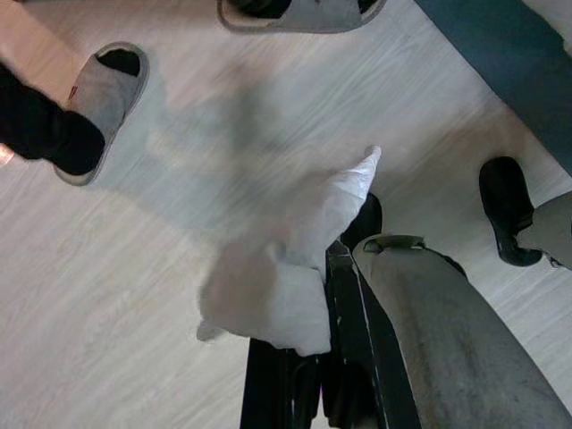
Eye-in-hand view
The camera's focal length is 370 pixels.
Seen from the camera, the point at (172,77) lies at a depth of 24 inches.
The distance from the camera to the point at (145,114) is 25 inches.
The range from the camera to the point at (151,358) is 28 inches.
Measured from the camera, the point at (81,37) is 24 inches away.
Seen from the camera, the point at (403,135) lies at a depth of 24 inches.
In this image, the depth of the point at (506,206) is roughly 23 inches.
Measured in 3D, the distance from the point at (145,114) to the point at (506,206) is 25 inches.
